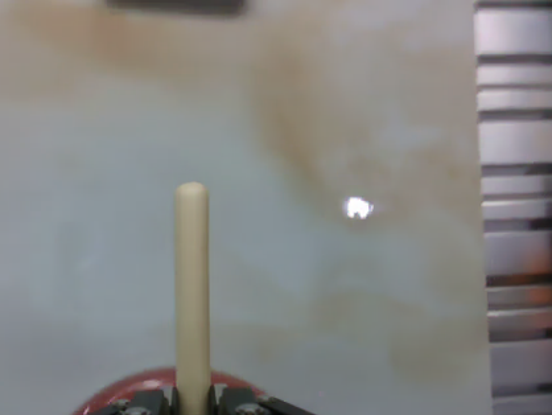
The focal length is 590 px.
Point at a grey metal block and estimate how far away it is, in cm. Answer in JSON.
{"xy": [514, 140], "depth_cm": 43.8}
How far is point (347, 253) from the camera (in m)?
0.42
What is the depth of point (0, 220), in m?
0.40
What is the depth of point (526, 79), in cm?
43.9
